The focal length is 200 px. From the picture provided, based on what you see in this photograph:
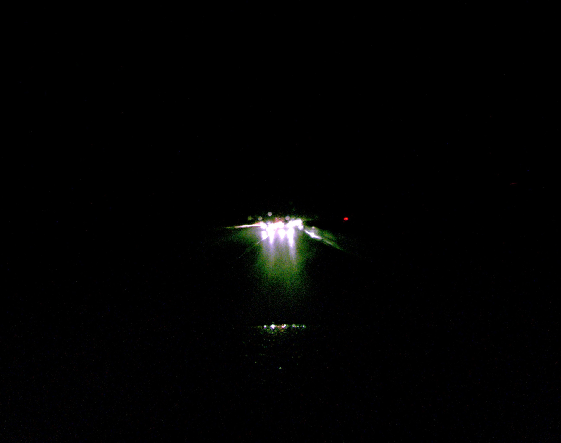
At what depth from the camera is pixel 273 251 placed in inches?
434

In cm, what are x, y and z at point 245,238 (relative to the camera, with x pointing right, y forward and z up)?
(-367, 2030, -151)

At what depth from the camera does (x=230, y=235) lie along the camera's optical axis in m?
25.1

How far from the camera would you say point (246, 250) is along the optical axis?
11.9 m

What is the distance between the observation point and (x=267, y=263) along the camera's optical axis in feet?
26.4

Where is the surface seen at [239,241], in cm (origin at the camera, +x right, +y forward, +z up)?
(-368, 1741, -155)

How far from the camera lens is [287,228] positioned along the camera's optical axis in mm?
43564

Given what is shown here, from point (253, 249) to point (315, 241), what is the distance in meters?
5.17

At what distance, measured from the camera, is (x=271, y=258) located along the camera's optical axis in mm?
9097

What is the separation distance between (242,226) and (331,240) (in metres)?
43.4

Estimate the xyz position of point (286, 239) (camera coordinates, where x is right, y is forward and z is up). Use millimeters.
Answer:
(435, 17578, -1421)

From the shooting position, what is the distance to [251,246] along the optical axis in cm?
1341

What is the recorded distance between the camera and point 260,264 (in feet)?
25.5

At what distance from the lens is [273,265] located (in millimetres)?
7511
